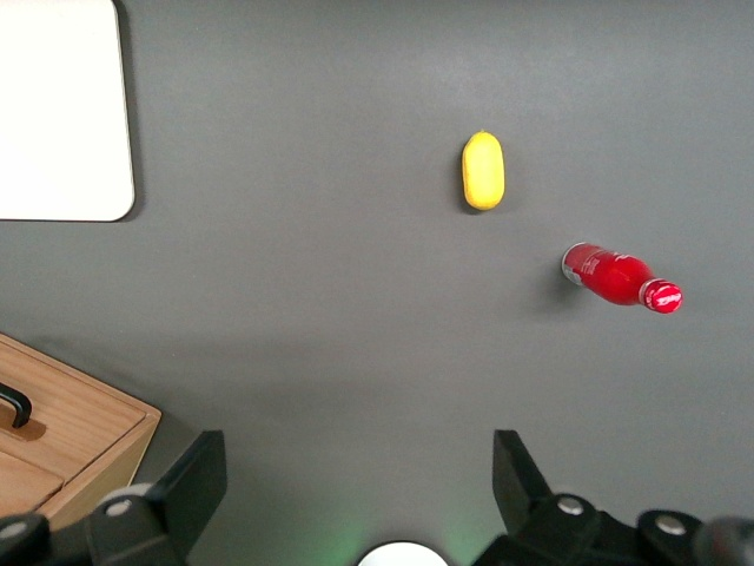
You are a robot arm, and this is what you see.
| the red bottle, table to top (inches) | 7.5 |
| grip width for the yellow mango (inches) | 1.7 |
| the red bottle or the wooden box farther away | wooden box |
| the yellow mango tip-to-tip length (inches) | 3.5 |
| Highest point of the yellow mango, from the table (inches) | 2.0 |
